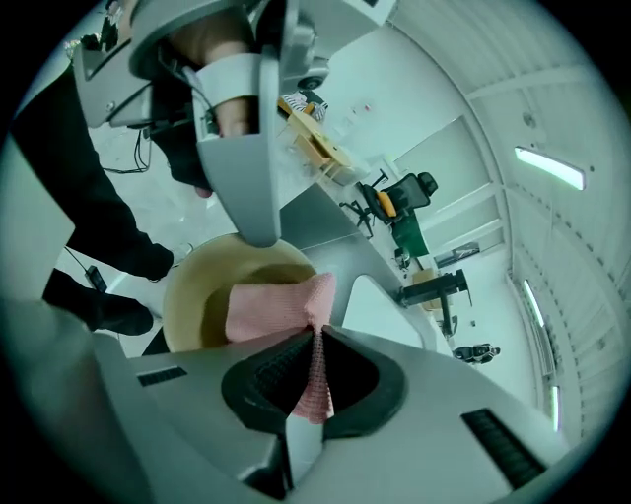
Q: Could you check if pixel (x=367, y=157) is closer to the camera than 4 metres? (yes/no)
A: yes
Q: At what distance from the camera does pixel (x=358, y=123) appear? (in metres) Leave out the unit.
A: 2.13
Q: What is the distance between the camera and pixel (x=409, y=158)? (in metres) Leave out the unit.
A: 2.32
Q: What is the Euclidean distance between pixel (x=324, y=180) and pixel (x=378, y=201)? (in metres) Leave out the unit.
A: 0.83
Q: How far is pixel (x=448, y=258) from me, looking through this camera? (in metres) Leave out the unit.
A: 3.45
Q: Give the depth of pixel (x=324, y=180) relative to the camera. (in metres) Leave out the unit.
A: 2.05
